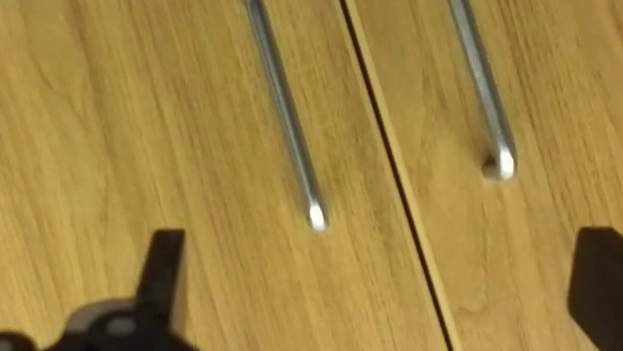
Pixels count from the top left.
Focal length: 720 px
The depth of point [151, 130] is 12 inches.
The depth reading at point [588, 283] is 6 inches.
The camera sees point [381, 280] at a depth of 12 inches.
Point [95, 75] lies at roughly 12 inches from the camera.
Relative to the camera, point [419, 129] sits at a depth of 13 inches.
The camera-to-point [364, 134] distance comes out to 12 inches.
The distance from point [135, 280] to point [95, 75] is 4 inches.
